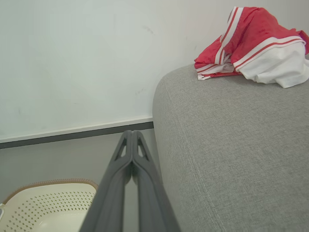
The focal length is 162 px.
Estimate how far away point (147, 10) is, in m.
0.51
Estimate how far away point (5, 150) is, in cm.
89.5
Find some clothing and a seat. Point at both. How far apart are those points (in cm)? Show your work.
Clothing: pixel (250, 49), depth ≈ 27.6 cm
Seat: pixel (247, 152), depth ≈ 20.4 cm
Offset across the image ≈ 17.9 cm
Depth offset = 27.6 - 20.4 = 7.2 cm
Total distance = √(offset across the image² + depth offset²) = √(17.9² + 7.2²) = 19.3 cm
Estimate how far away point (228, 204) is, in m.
0.18
